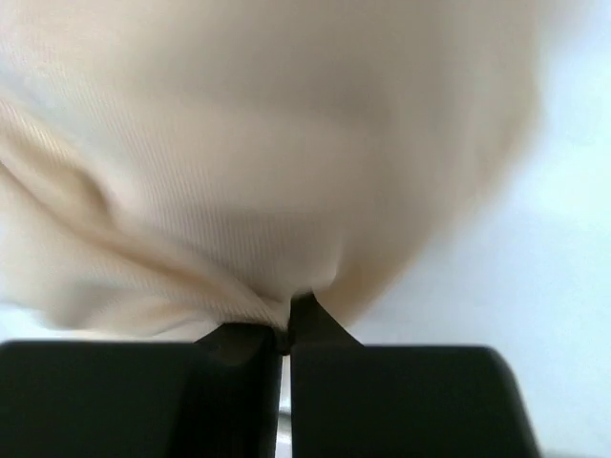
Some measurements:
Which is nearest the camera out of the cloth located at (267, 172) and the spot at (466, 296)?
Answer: cloth located at (267, 172)
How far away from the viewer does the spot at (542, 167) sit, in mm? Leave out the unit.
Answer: 122
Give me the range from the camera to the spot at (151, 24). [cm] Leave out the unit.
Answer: 9.8
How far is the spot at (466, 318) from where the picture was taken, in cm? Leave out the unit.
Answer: 17.8
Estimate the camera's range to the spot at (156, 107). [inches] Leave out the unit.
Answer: 4.3
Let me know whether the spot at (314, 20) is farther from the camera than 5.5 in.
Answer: No.
